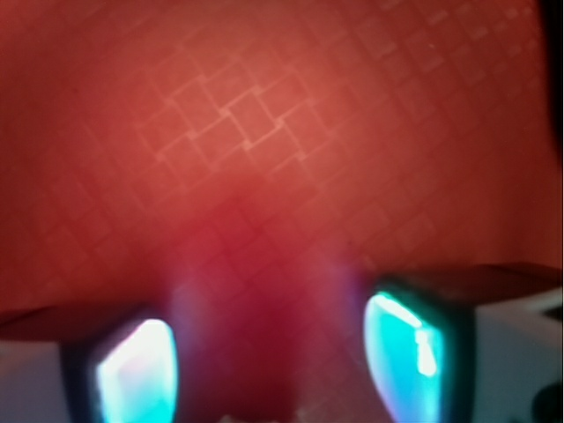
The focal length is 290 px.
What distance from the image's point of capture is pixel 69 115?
0.228 ft
